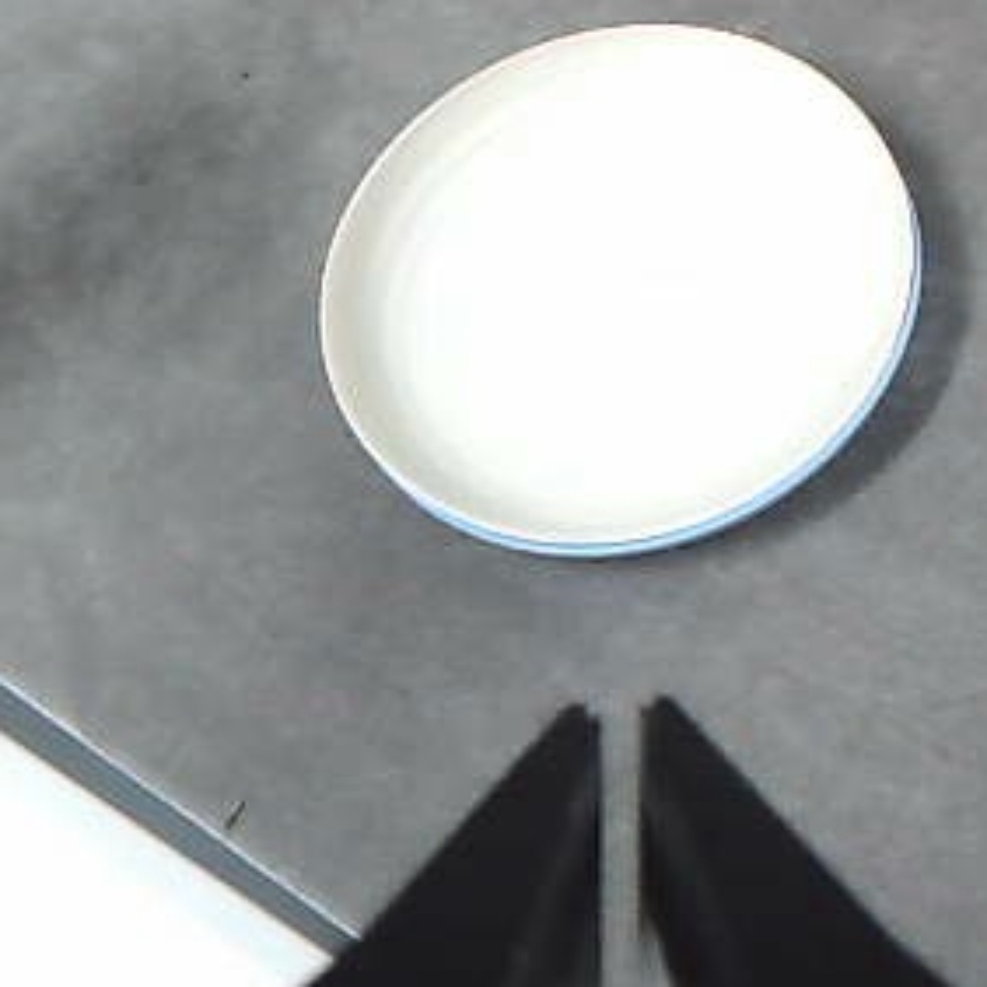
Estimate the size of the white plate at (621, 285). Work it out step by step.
True size ≈ 20.1 cm
Edge pixels: (350, 425), (888, 156)
Apparent size = √((888 - 350)² + (425 - 156)²) = 602 px
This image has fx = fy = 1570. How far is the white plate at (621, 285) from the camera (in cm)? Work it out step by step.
Depth = focal length · true size / apparent size = 1570 · 20.1 / 602 = 52.4 cm
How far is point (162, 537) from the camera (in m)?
0.551
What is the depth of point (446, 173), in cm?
58.6
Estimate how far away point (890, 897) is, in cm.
42.4
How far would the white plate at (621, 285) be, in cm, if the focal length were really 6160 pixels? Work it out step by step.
Depth = focal length · true size / apparent size = 6160 · 20.1 / 602 = 205.7 cm
